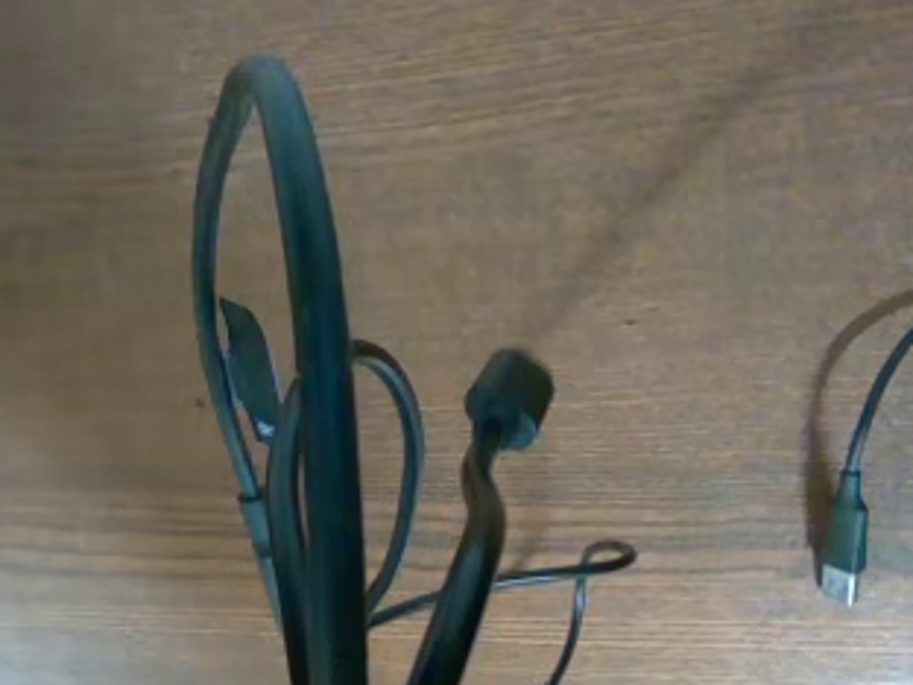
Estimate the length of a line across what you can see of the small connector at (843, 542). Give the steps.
True span: about 4.7 cm
Edges: (839, 601), (849, 472)
Span in the image = sqrt((849 - 839)^2 + (601 - 472)^2) = 129 px
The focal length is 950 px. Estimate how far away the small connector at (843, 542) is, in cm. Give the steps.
Distance from the camera = focal length * true span / span in the image = 950 * 4.7 / 129 = 34.6 cm
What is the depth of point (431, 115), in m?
0.379
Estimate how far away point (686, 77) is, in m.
0.351
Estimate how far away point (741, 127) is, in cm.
34.7
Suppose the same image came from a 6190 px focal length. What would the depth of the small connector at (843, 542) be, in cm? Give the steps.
Distance from the camera = focal length * true span / span in the image = 6190 * 4.7 / 129 = 225.5 cm
